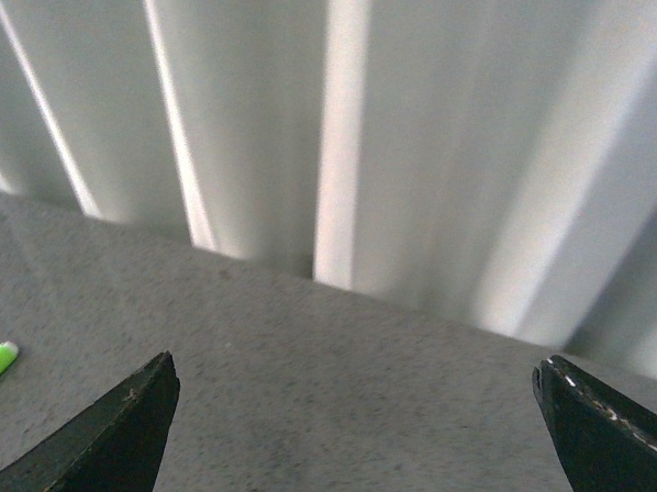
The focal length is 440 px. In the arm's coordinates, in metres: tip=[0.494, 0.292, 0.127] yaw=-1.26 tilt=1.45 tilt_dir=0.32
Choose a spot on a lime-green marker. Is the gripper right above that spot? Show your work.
Lime-green marker: at (1, 357)
Where the gripper would land: below the picture
Gap right in the picture ≈ -0.283 m
Gap up in the picture ≈ 0.183 m
Picture right, in the arm's axes = (cos(yaw), sin(yaw)) = (cos(-1.26), sin(-1.26)) = (0.306, -0.952)
Picture up, in the arm's axes = (-sin(yaw), cos(yaw)) = (0.952, 0.306)
Move = gap right × picture right + gap up × picture up = -0.283 × (0.306, -0.952) + 0.183 × (0.952, 0.306) = (0.088, 0.325) m
Target = tip + move = (0.494, 0.292) + (0.088, 0.325) = (0.582, 0.617) m
Length of the move = √(0.088² + 0.325²) = 0.337 m
Lined up (within 0.02 m)? 0.337 ≥ 0.02, so no
